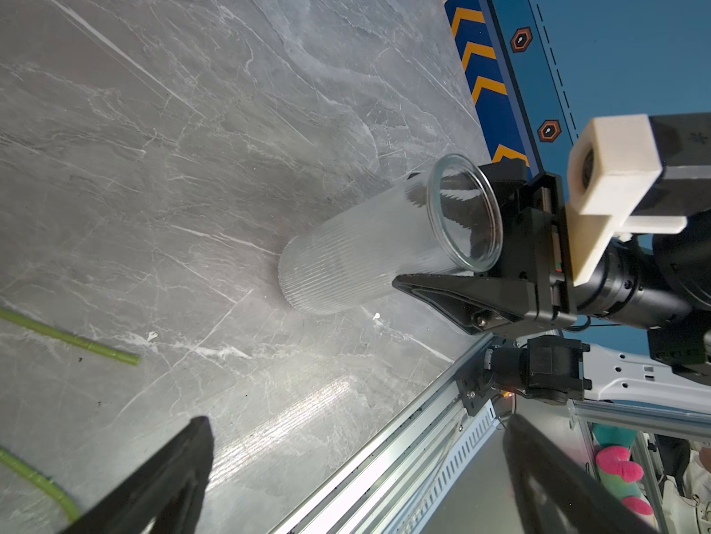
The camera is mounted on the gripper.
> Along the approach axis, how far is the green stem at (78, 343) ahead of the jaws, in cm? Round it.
11
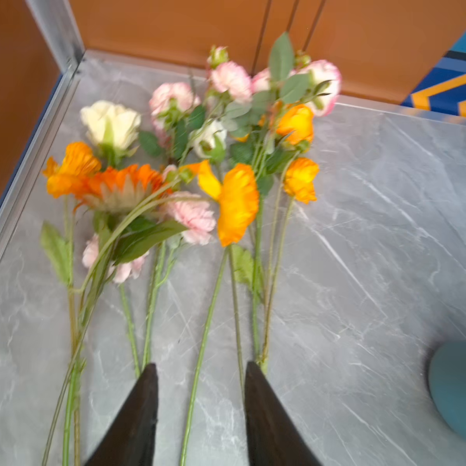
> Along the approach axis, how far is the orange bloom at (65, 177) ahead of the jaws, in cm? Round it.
19
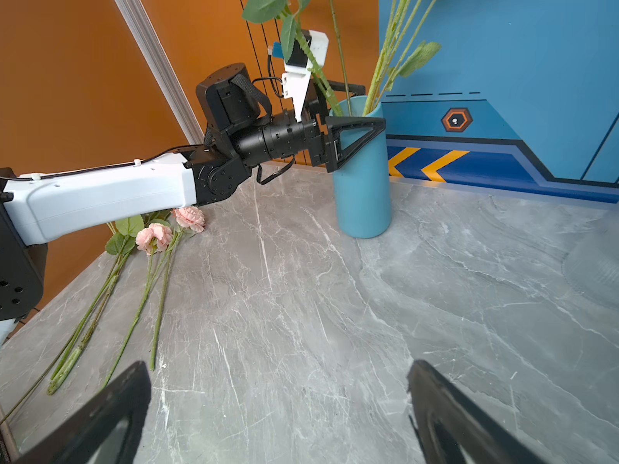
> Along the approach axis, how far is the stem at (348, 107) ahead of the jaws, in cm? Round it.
36
